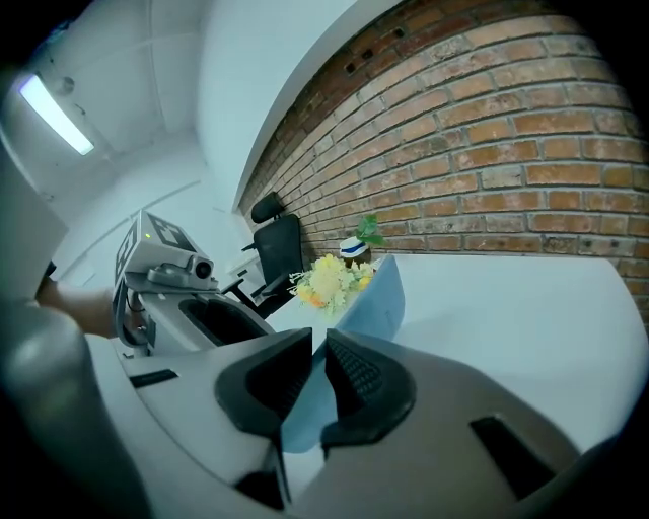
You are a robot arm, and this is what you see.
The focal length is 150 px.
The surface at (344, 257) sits 18.0 in from the camera.
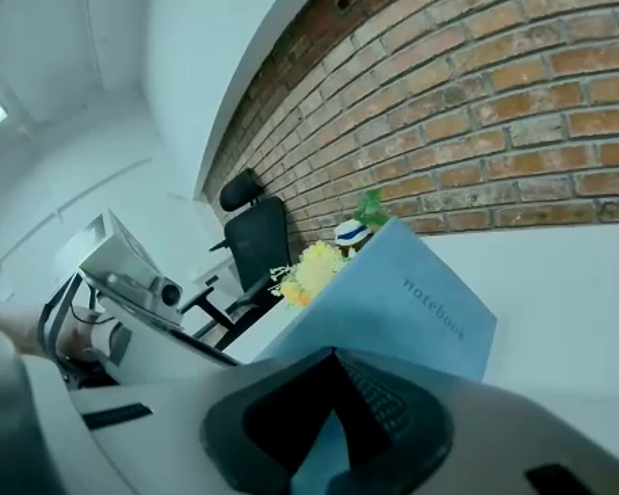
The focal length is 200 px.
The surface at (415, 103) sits 15.0 in from the camera.
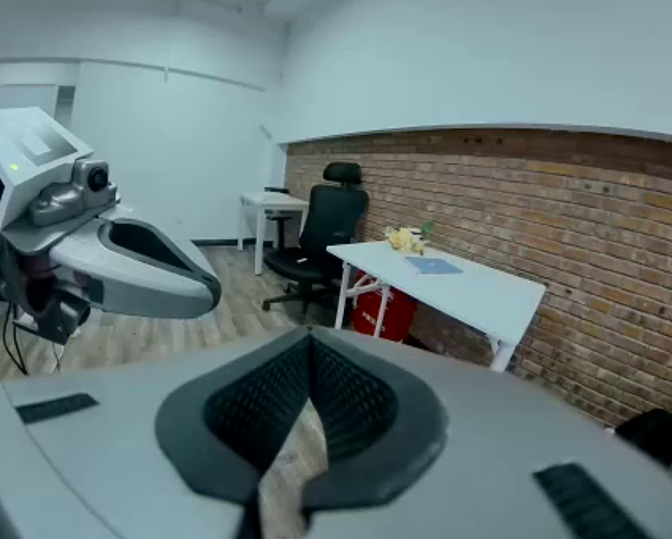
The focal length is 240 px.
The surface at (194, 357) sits 3.0 in from the camera.
